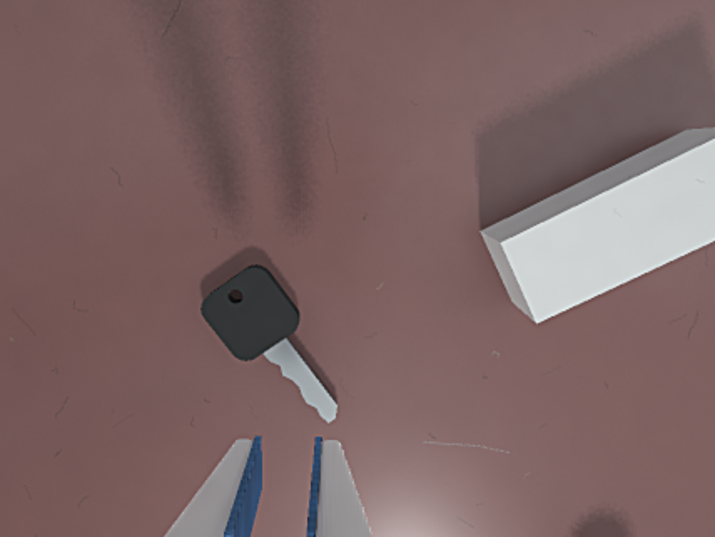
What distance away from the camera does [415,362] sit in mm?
142

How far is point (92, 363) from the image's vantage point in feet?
0.460

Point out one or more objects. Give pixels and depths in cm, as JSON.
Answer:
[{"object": "key", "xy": [264, 330], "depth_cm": 13.5}, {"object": "block", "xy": [627, 219], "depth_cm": 11.6}]

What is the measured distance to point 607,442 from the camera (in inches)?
5.86

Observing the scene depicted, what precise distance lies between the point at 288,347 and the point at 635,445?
0.106 metres

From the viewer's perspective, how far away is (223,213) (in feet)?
0.433

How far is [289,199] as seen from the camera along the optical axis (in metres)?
0.131

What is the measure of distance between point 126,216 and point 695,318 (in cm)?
15.7

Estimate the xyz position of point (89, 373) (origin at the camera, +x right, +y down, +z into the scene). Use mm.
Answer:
(-76, 30, 141)

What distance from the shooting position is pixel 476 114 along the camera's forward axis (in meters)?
0.128

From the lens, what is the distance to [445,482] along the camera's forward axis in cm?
15.1

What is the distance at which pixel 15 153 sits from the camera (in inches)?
5.02

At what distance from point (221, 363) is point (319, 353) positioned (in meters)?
0.028

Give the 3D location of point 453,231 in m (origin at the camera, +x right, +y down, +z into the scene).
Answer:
(0.025, -0.010, 0.134)
